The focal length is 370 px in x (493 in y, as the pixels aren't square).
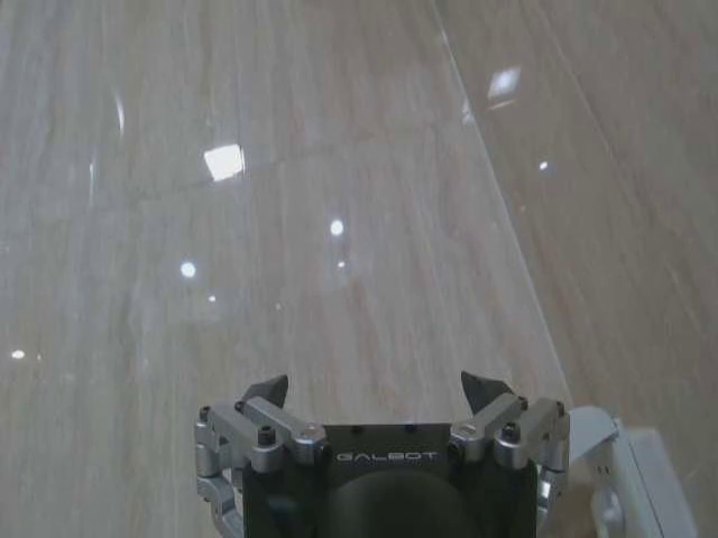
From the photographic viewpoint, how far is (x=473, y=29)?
0.703m

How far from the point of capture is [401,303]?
0.599 meters

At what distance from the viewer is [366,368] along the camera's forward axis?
56.3 cm

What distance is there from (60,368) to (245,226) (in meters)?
0.345

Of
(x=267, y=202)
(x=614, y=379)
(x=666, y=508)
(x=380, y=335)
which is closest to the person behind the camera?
(x=666, y=508)

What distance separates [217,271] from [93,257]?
0.250 metres

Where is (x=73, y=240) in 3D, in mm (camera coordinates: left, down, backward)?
(559, -50, -696)

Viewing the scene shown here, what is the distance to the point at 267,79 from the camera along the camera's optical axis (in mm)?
813

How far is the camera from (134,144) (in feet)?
2.528

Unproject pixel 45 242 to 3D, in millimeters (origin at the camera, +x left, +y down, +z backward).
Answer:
(614, -46, -697)

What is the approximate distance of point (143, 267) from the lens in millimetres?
662

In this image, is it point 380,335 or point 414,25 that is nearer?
point 380,335

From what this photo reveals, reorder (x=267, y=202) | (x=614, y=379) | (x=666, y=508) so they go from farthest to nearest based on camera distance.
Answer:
(x=267, y=202), (x=614, y=379), (x=666, y=508)

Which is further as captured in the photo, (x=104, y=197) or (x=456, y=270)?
(x=104, y=197)

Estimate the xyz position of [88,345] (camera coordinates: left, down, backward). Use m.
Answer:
(0.465, 0.089, -0.610)

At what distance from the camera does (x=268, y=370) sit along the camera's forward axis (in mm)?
571

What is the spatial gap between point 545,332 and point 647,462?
20.6 cm

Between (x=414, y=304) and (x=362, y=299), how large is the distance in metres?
0.084

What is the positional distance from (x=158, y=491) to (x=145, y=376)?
0.141m

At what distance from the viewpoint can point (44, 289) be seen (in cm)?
66.0

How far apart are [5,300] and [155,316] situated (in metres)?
0.296

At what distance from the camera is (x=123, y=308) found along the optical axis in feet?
2.074

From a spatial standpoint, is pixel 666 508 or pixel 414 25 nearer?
pixel 666 508
